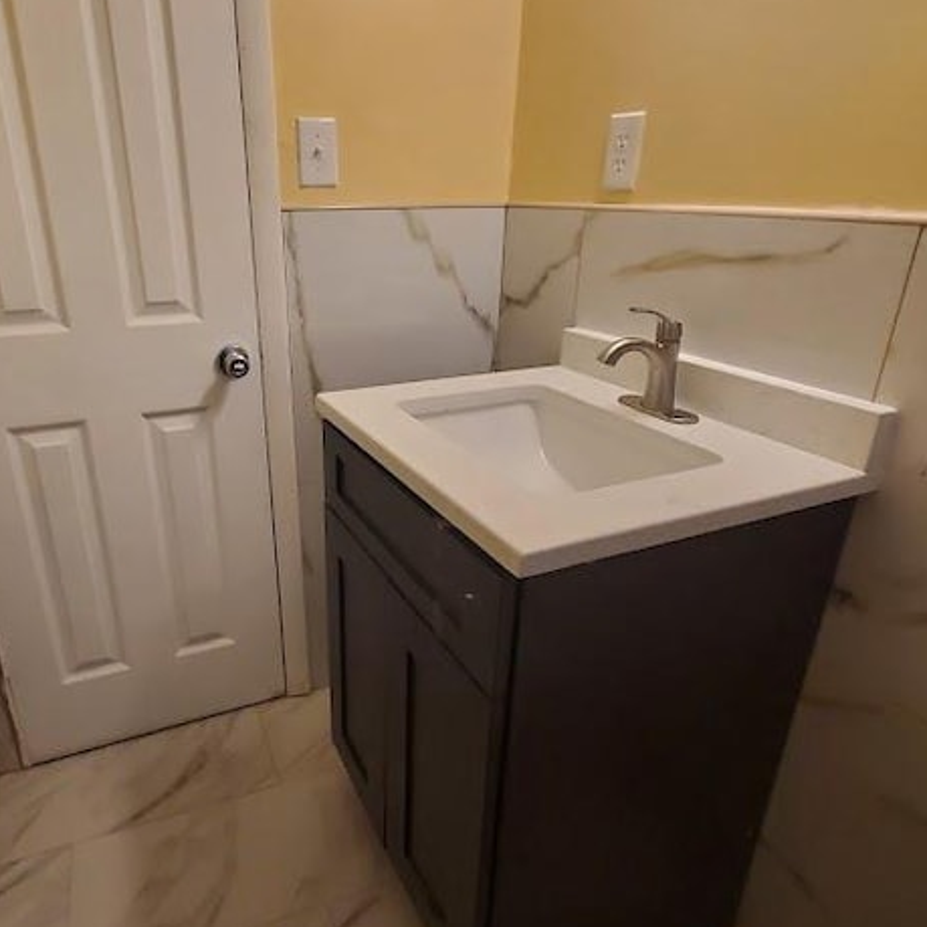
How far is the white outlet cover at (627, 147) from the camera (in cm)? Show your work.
Edge pixels: (629, 111), (618, 193)
Real size ~ 14.3 cm
Apparent size = sqrt((629 - 618)**2 + (193 - 111)**2) = 83 px
Focal length ~ 670 px
Depth = focal length * real size / apparent size = 670 * 14.3 / 83 = 115.4 cm
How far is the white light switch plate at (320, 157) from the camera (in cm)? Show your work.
Edge pixels: (316, 117), (319, 189)
Real size ~ 14.0 cm
Apparent size = sqrt((319 - 316)**2 + (189 - 117)**2) = 72 px
Depth = focal length * real size / apparent size = 670 * 14.0 / 72 = 130.3 cm
